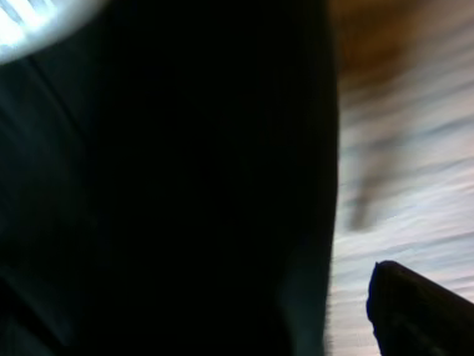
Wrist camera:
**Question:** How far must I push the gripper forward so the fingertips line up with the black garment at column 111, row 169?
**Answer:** 0.6 inches

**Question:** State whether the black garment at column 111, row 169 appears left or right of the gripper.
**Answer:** left

